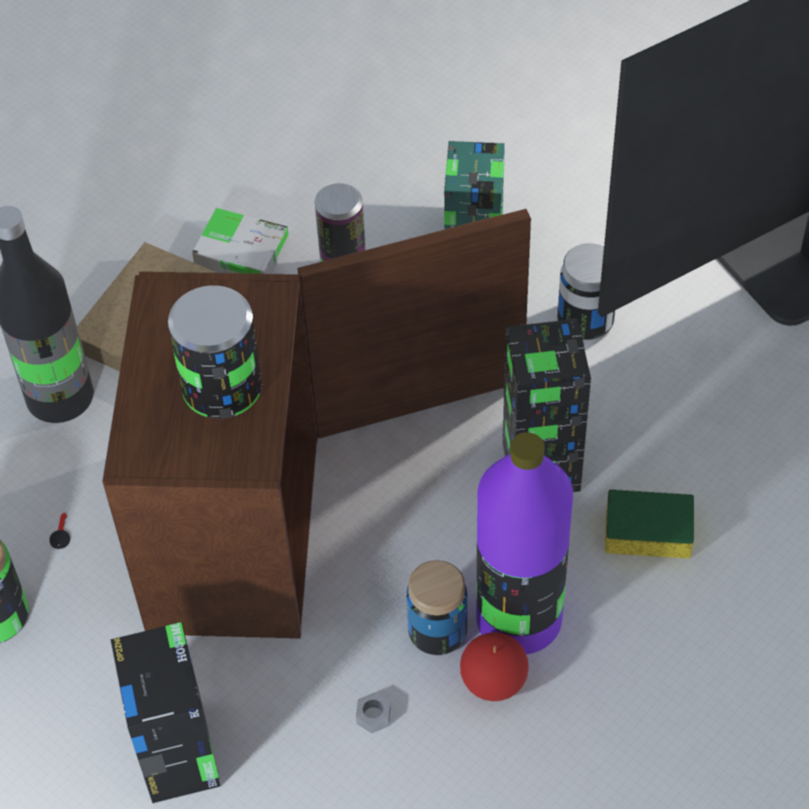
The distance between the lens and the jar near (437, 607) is 1.85 m.
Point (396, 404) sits 2.07 m from the camera.
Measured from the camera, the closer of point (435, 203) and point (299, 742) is point (299, 742).
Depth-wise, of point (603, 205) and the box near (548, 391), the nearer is the box near (548, 391).
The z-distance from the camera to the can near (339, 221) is 2.09 m.
